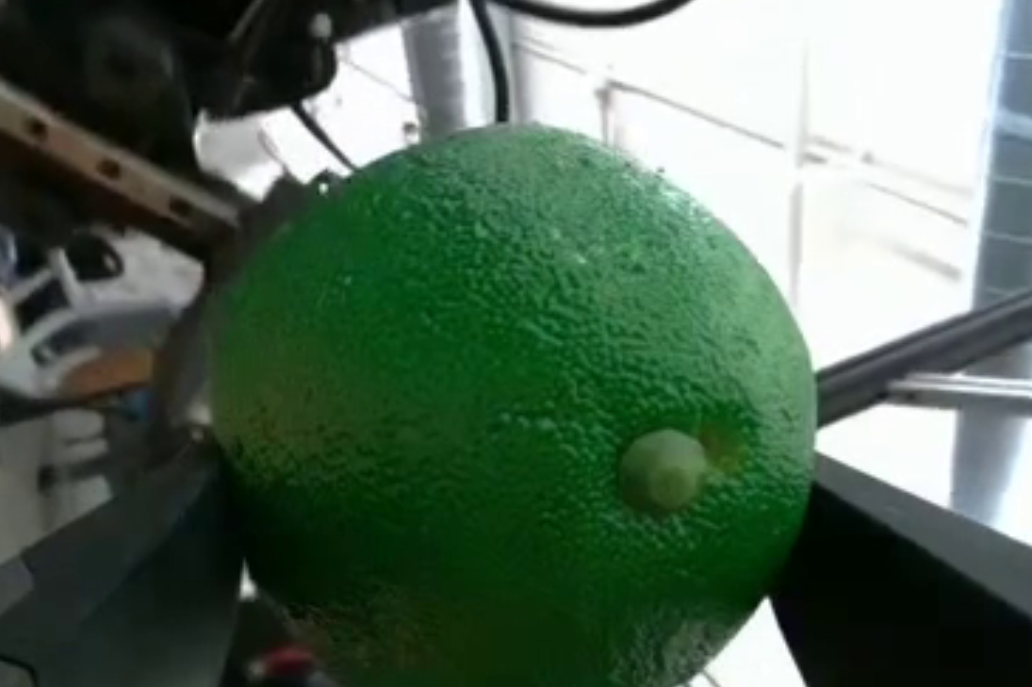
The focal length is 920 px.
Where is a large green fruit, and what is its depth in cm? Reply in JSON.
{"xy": [518, 385], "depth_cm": 8.0}
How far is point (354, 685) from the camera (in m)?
0.093
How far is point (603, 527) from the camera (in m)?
0.081
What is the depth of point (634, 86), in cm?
378.6
